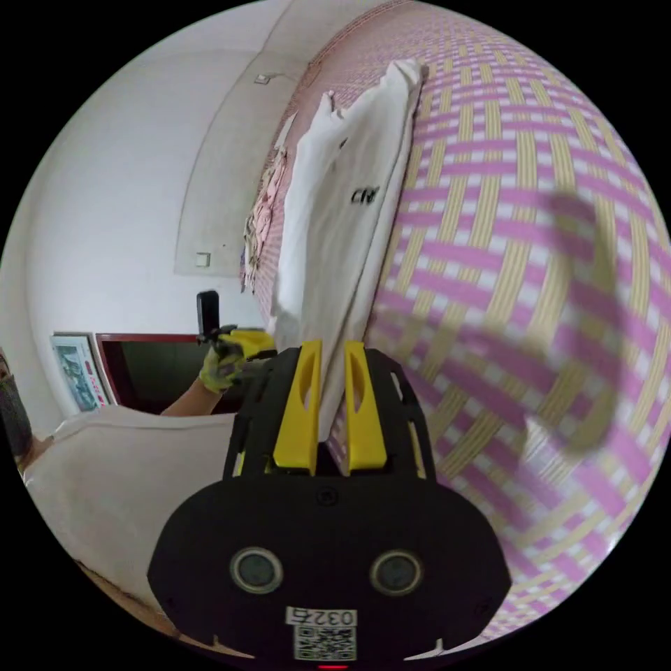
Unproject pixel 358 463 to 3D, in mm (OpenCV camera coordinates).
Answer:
(7, 40, 58)

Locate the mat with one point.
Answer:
(530,294)

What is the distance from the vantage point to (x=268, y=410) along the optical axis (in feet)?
0.243

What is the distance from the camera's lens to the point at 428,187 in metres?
0.128

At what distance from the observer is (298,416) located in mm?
73

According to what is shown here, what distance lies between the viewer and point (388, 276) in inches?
6.83

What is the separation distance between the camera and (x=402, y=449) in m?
0.061

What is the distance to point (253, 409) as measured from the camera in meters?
0.074

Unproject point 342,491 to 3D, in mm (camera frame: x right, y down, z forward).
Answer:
(1, 40, 45)

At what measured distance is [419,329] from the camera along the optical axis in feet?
0.480

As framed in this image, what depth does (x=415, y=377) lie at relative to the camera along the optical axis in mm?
148
